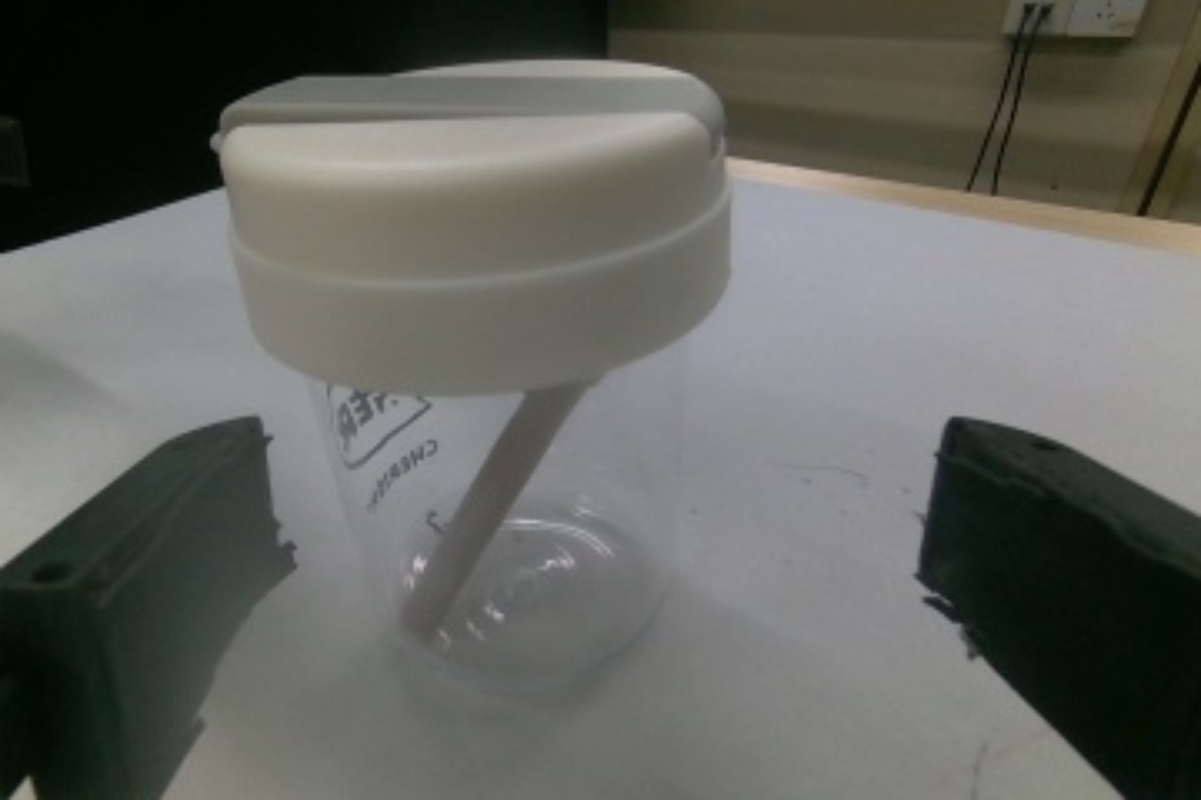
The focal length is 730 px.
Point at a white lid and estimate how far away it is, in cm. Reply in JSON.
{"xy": [485, 255], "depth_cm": 8.9}
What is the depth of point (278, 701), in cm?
16.0
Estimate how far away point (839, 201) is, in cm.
39.1
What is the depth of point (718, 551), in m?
0.188
